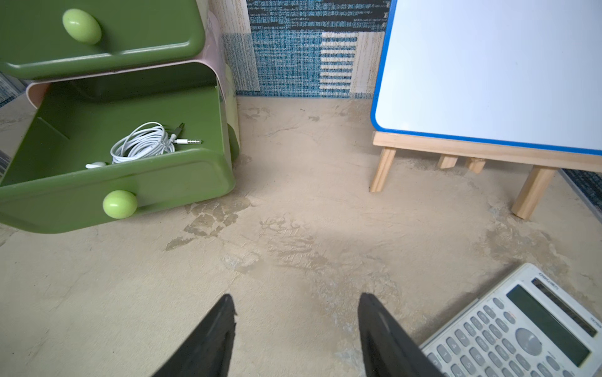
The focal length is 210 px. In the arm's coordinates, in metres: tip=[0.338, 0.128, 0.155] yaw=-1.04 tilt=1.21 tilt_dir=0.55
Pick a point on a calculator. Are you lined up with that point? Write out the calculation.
Calculator: pixel (521, 333)
Spot straight below the gripper: (304, 354)
Error right in the picture ~ 0.197 m
Error up in the picture ~ 0.013 m
Picture right, in the arm's axes = (cos(yaw), sin(yaw)) = (cos(-1.04), sin(-1.04)) = (0.506, -0.862)
Picture up, in the arm's axes = (-sin(yaw), cos(yaw)) = (0.862, 0.506)
Move = error right * picture right + error up * picture up = 0.197 * (0.506, -0.862) + 0.013 * (0.862, 0.506) = (0.111, -0.163) m
Target = tip + move = (0.338, 0.128) + (0.111, -0.163) = (0.449, -0.035) m
Length of the move = sqrt(0.111**2 + (-0.163)**2) = 0.197 m
Lined up (within 0.02 m)? 0.197 >= 0.02, so no
